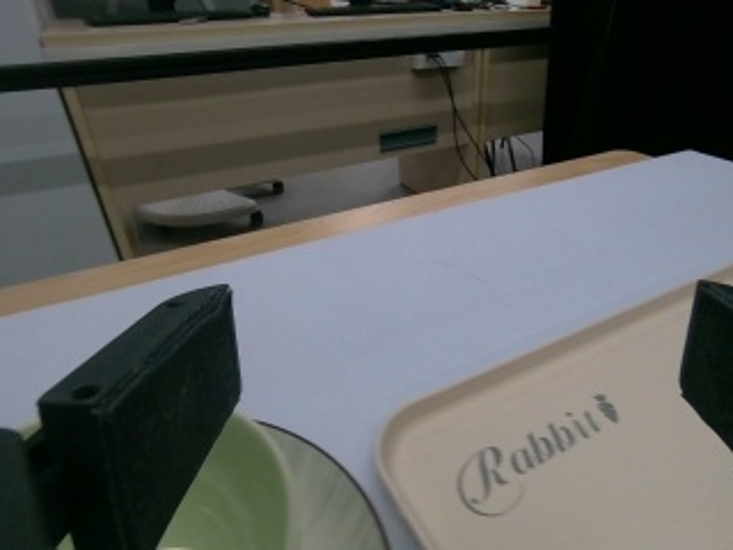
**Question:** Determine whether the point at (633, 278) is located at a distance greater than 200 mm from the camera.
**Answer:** yes

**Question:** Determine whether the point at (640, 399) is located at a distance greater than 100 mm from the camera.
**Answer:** yes

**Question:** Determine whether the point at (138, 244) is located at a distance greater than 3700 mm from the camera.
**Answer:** no

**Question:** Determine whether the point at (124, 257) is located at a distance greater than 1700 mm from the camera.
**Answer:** no

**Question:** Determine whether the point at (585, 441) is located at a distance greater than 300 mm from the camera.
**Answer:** no

